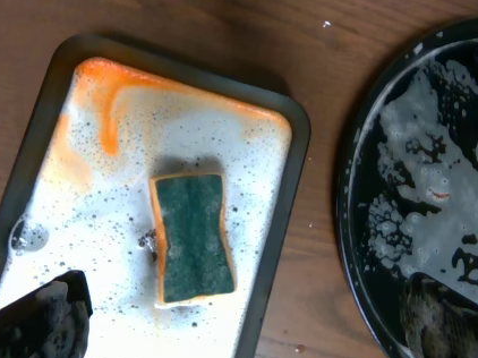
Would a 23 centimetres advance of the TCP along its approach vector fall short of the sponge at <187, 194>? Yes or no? no
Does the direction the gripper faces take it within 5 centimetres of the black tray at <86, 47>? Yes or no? no
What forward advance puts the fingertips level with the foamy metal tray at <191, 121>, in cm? 20.5 centimetres
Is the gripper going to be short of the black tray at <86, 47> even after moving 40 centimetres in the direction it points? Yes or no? no
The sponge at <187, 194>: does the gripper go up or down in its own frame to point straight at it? down
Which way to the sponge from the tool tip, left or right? left
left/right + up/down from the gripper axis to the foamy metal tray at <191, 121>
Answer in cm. left: 4.2 centimetres / down: 2.8 centimetres
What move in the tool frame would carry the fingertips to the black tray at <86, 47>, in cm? left: 11.6 centimetres / up: 3.0 centimetres / forward: 20.7 centimetres
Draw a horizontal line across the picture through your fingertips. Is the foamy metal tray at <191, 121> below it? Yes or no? no
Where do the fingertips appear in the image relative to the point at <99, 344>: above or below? above
